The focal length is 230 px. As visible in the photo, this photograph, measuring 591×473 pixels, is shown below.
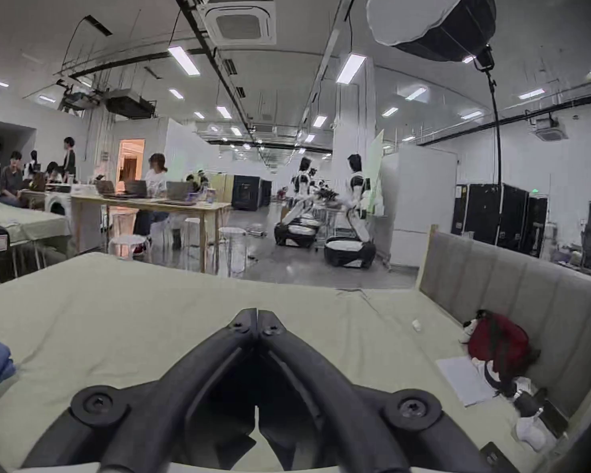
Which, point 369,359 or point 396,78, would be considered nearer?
point 369,359

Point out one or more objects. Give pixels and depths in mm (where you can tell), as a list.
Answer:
- pale green bed sheet (135, 315): 630 mm
- red bag (496, 345)
- grey padded headboard (526, 278)
- paper sheet (464, 380)

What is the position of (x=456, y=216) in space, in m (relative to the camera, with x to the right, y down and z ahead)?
(3.347, -0.310, 3.995)

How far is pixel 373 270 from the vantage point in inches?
121.63

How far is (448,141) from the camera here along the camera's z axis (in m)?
6.857

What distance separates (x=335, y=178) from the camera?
5.884 meters

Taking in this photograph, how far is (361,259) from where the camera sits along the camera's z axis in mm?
2997

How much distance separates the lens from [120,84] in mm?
4805

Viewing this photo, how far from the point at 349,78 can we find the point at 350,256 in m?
3.555

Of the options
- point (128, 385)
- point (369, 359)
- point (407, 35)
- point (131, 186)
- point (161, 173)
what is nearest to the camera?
point (128, 385)

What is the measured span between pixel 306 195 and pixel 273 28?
8.771 ft

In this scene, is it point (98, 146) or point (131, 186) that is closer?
point (131, 186)

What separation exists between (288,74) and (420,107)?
486.0 centimetres

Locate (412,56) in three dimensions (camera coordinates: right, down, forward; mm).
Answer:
(3472, -4682, 4420)

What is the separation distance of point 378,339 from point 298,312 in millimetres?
328

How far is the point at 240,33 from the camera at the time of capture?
2344mm

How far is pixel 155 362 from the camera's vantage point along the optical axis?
0.464 m

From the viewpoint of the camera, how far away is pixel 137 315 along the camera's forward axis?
632 mm
